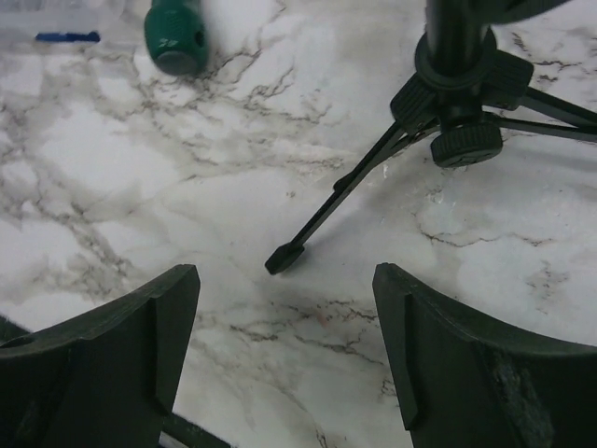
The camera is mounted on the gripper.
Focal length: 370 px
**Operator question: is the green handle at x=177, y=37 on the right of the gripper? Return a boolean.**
False

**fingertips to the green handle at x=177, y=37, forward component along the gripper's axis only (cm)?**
12.1 cm

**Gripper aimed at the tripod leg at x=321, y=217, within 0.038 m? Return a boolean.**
True

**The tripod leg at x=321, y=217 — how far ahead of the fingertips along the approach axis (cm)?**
3.2 cm

